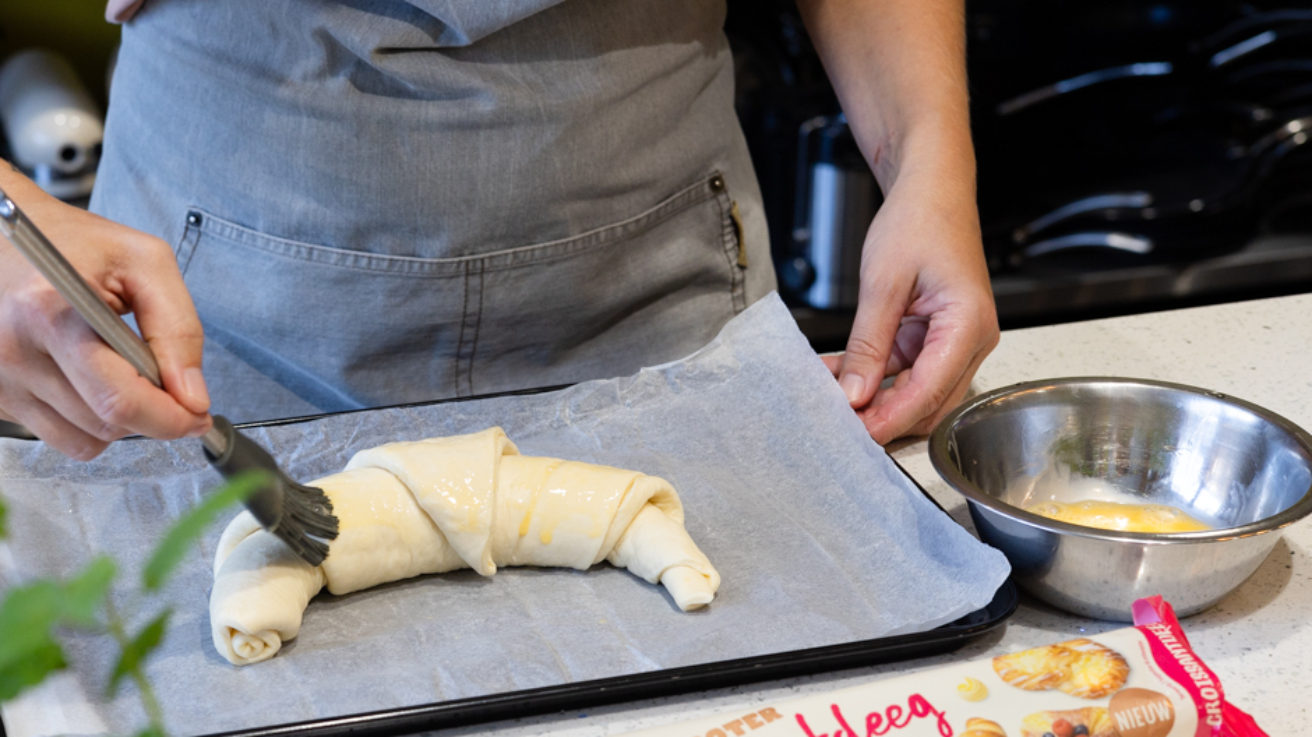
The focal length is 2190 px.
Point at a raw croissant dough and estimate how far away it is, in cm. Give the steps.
Pixel: (451, 535)
Edges: (215, 564), (677, 500)
Apparent size = √((677 − 215)² + (564 − 500)²) = 466 px
Actual size ≈ 19.8 cm
Depth = focal length × actual size / apparent size = 2190 × 19.8 / 466 = 93.1 cm
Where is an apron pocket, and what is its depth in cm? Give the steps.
Pixel: (465, 303)
Edges: (204, 324), (741, 289)
Apparent size = √((741 − 204)² + (324 − 289)²) = 538 px
Actual size ≈ 26.8 cm
Depth = focal length × actual size / apparent size = 2190 × 26.8 / 538 = 109.1 cm
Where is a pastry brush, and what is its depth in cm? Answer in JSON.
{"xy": [222, 437], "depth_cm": 85.9}
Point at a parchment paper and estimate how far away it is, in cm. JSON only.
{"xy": [517, 621], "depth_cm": 90.8}
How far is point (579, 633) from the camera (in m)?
0.899
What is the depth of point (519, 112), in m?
1.033
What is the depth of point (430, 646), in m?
0.892
